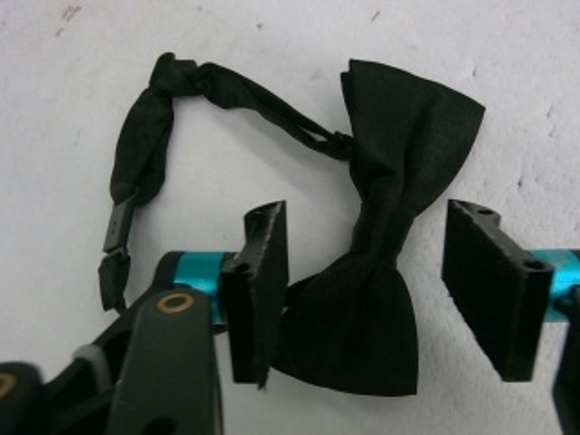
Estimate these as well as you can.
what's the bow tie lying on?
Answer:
The bow tie is lying on a white, slightly marked surface.
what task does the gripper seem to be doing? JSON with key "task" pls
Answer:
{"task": "grasping a bow tie"}
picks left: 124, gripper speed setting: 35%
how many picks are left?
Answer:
124 picks
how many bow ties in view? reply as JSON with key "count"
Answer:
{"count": 1}
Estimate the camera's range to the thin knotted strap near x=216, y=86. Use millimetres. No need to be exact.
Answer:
147 mm
